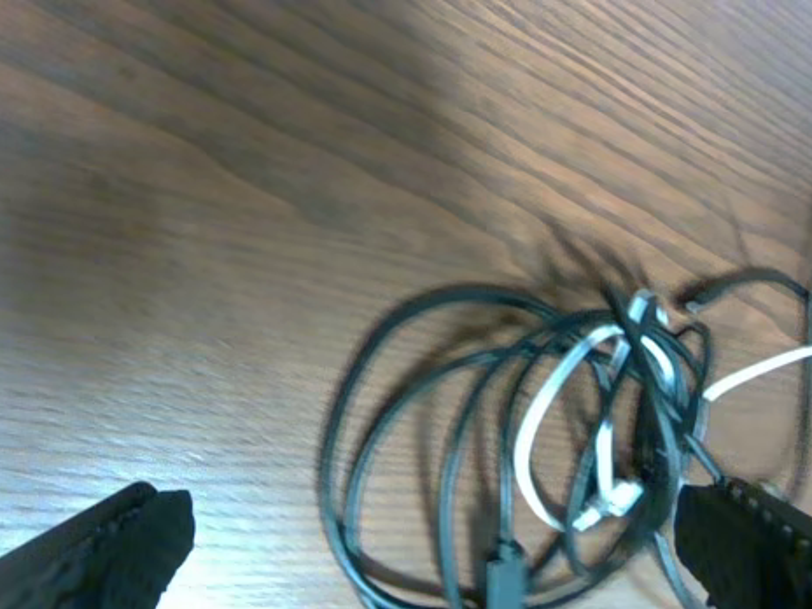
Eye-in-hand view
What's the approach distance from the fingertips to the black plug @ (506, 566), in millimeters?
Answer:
70 mm
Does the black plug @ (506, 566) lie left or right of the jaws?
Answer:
Right
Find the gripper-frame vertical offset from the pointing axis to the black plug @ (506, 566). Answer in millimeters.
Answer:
Down: 95 mm
